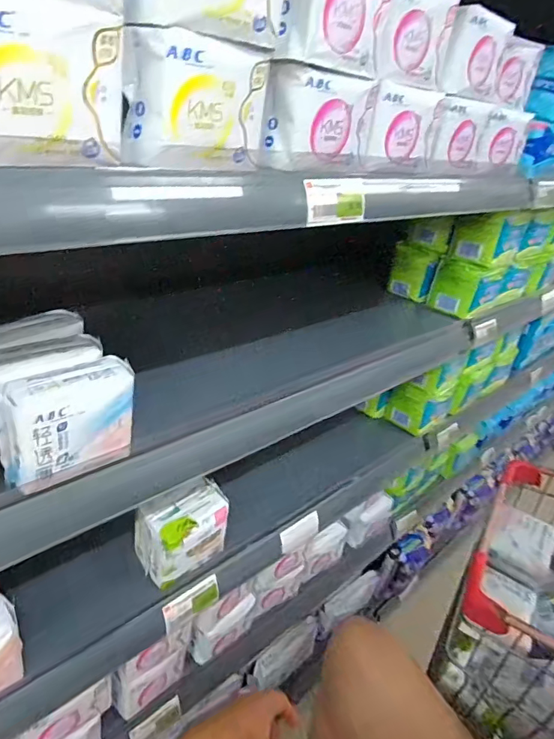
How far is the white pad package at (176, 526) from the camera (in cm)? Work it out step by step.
Endpoints: (137, 558), (228, 500)
Real size ≈ 13.9 cm
Apparent size = √((228 - 137)² + (558 - 500)²) = 108 px
Focal length ≈ 450 px
Distance from the camera = focal length · real size / apparent size = 450 · 13.9 / 108 = 57.9 cm
